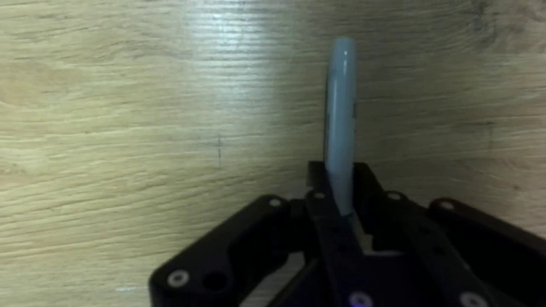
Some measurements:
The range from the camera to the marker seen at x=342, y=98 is 0.154 metres.
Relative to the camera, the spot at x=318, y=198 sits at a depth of 0.129 metres.
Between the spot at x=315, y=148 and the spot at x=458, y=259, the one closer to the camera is the spot at x=458, y=259.
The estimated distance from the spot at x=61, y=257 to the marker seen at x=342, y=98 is 0.179 metres.
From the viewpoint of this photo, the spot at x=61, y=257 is 0.179 metres away.
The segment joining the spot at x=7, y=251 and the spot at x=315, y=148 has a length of 0.184 metres.
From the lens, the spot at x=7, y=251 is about 0.177 metres away.
